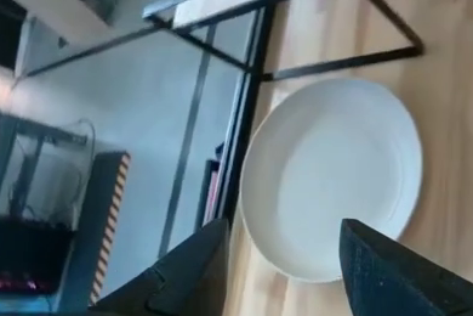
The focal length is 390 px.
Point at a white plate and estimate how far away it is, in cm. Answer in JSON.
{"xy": [332, 158], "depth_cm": 40.2}
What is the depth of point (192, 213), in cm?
199.7
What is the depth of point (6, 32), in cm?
426.7
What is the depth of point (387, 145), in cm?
36.2
